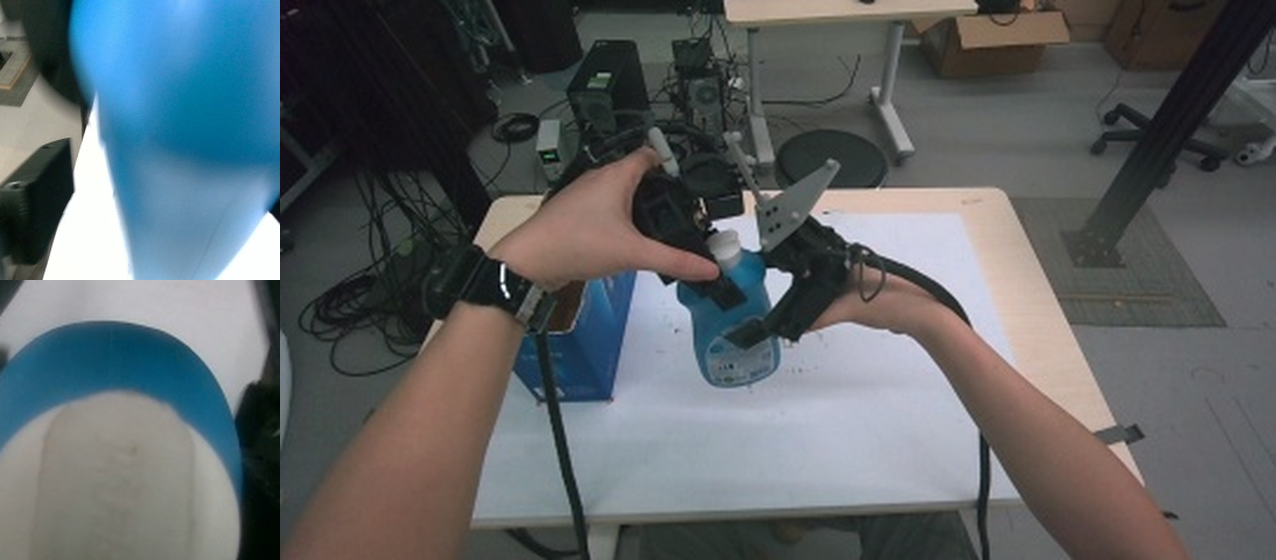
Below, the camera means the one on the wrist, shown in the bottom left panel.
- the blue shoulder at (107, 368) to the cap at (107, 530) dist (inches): 1.1
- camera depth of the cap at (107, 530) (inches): 2.7
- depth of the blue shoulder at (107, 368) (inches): 3.1
